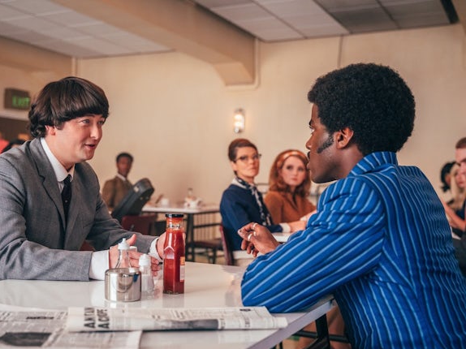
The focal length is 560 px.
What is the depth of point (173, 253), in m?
1.406
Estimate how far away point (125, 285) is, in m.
1.297
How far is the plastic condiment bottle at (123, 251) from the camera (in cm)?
141.1
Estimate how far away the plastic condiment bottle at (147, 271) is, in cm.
135.4
